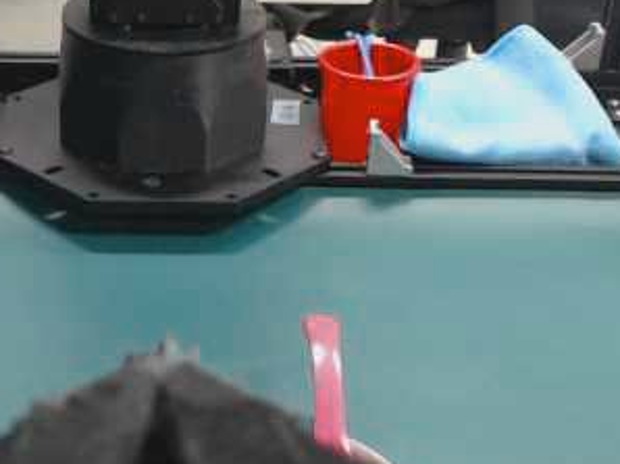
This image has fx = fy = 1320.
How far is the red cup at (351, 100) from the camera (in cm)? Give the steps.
Physical size ≈ 5.3 cm
Opposite edges: (321, 100), (408, 100)
Size in the image = 408 − 321 = 87 px
Distance = focal length × physical size ÷ size in the image = 1320 × 5.3 ÷ 87 = 80.4 cm
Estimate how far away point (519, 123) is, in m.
0.827
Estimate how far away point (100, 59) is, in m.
0.722
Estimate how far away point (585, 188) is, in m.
0.795
